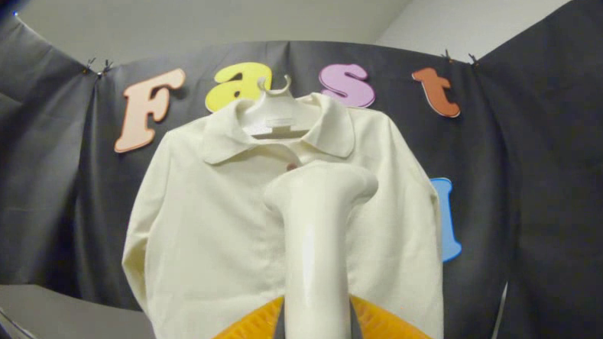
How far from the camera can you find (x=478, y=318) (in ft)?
1.725

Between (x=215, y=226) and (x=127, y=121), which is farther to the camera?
(x=127, y=121)

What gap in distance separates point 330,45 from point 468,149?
0.727 metres

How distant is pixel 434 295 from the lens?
27.1 cm

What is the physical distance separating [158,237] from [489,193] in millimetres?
913

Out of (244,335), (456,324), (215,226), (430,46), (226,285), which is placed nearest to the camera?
(244,335)

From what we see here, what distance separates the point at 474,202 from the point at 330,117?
0.639 m

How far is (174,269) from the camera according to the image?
0.855ft

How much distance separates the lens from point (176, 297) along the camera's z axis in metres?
0.243

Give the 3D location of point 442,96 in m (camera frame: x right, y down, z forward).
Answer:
(0.570, -0.362, 0.882)

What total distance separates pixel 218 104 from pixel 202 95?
3.13 inches

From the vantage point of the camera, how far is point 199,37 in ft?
5.957

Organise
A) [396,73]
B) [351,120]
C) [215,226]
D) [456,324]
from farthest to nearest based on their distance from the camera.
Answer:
[396,73], [456,324], [351,120], [215,226]

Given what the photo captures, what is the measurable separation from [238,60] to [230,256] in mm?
831

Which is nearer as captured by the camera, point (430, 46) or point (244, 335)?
point (244, 335)

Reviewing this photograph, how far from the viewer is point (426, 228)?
0.320 metres

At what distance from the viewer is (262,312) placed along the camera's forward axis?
0.361 feet

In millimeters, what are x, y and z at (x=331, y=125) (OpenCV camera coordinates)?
(44, -77, 375)

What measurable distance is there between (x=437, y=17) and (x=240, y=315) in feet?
7.078

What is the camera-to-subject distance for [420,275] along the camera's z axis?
0.942 ft

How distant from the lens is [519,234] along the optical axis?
0.617 meters

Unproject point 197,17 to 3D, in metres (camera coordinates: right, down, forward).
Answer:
(-0.906, -1.500, 1.612)

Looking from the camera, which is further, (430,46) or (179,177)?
(430,46)
